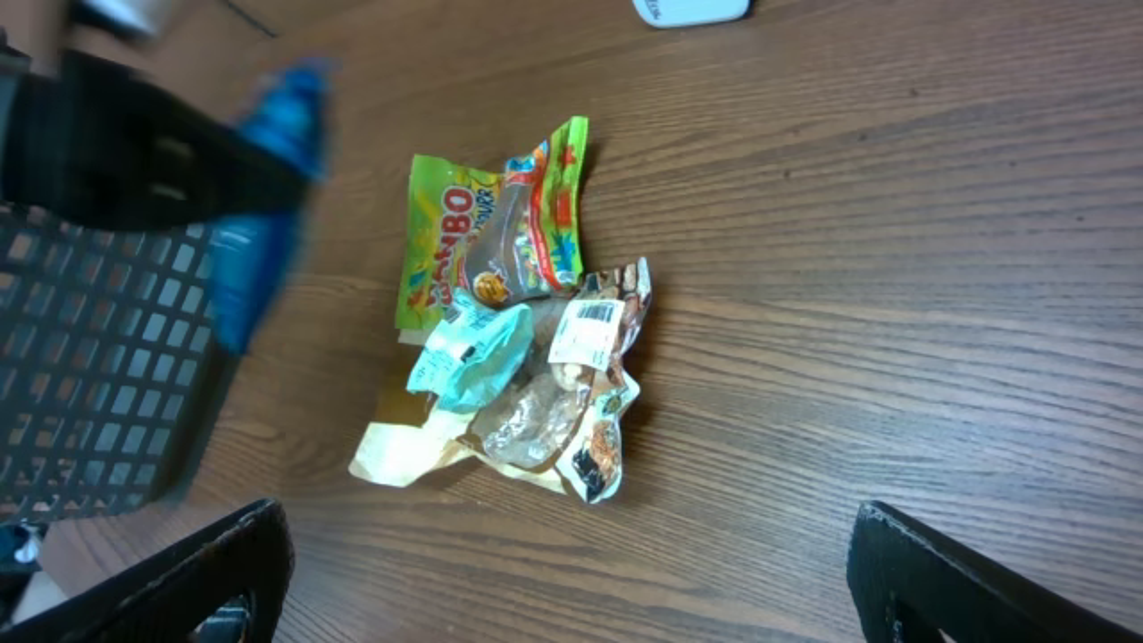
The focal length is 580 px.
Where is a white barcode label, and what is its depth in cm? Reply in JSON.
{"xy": [590, 324], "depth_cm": 36.2}
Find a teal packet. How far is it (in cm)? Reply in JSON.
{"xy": [477, 345], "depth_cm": 33.6}
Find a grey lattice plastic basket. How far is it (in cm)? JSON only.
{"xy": [116, 372], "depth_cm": 54.0}
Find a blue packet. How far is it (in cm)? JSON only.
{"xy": [256, 238], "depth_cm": 28.1}
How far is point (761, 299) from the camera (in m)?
0.341
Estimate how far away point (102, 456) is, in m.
0.542
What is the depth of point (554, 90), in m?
0.498
